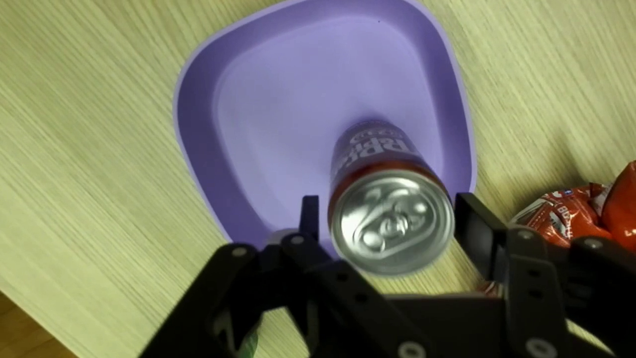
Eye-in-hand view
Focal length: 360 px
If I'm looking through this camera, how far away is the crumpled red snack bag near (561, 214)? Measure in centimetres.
23.6 cm.
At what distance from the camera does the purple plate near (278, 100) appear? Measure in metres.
0.256 m.
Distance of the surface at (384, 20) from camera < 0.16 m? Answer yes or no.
No.
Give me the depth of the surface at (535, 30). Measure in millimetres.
230 mm.
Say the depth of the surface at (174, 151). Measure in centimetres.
27.7 cm.
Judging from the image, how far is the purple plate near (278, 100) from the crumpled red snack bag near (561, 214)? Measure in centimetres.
20.3 cm.
